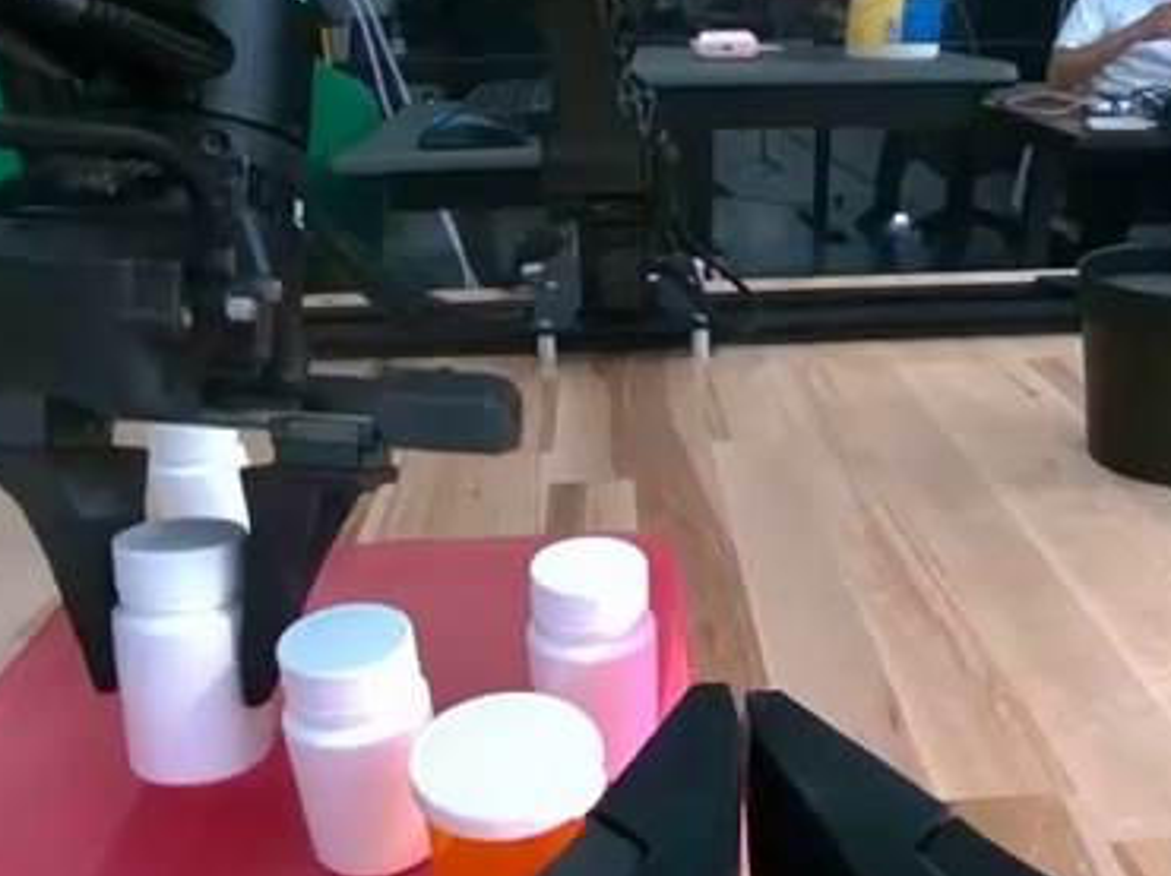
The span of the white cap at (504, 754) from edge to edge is 4.4 cm.
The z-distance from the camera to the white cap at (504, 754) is 24.1 cm.
